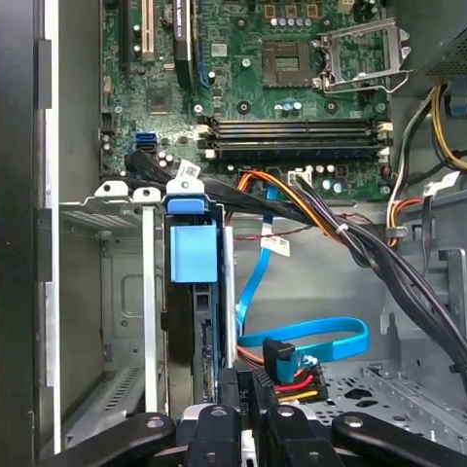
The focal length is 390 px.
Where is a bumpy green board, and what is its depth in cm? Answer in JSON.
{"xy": [234, 34], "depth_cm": 33.0}
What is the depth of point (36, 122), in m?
0.165
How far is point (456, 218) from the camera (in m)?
0.243
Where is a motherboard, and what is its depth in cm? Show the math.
Pixel: (213, 83)
Edges: (101, 100), (387, 100)
Size in the image = 387 - 101 = 286 px
Actual size ≈ 24.4 cm
Depth = focal length * actual size / size in the image = 390 * 24.4 / 286 = 33.3 cm
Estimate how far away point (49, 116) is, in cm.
16.8
